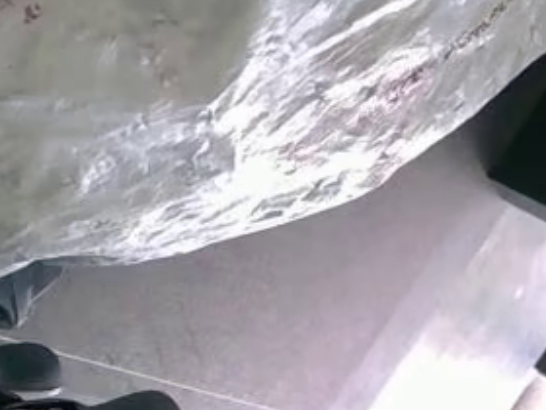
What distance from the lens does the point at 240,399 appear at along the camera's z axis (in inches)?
12.23

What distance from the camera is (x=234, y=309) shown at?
27.7 centimetres

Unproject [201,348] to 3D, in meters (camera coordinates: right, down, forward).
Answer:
(-0.024, 0.047, 0.273)

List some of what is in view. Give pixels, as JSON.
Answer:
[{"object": "parcel", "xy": [246, 6]}]

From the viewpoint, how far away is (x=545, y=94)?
0.377m

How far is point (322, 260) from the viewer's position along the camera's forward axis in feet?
1.012

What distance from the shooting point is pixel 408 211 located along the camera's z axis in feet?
1.128

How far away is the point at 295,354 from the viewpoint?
1.075ft

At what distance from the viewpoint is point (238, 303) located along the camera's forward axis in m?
0.278

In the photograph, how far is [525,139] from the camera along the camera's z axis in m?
0.376

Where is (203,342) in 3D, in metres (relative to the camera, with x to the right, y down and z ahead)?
(-0.023, 0.045, 0.272)
